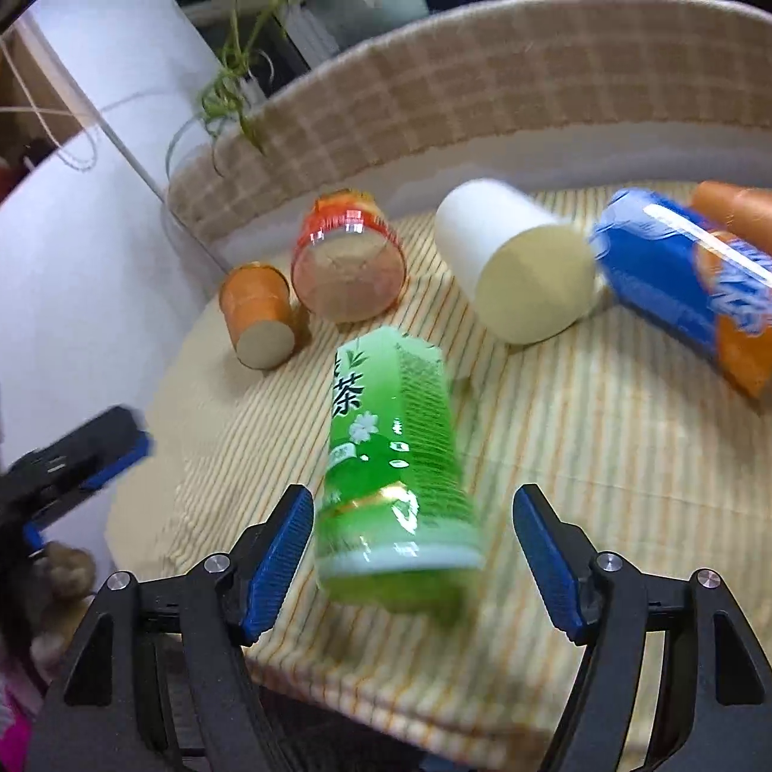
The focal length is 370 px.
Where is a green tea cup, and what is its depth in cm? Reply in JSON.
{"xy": [391, 457], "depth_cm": 13.3}
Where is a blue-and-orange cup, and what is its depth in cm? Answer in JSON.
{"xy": [705, 285], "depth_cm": 12.0}
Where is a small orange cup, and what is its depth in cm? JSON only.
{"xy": [258, 312], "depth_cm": 27.3}
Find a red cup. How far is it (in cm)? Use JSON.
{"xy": [349, 261], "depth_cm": 24.1}
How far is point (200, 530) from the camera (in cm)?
23.6
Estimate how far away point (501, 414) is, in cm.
19.1
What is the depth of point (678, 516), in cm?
12.3
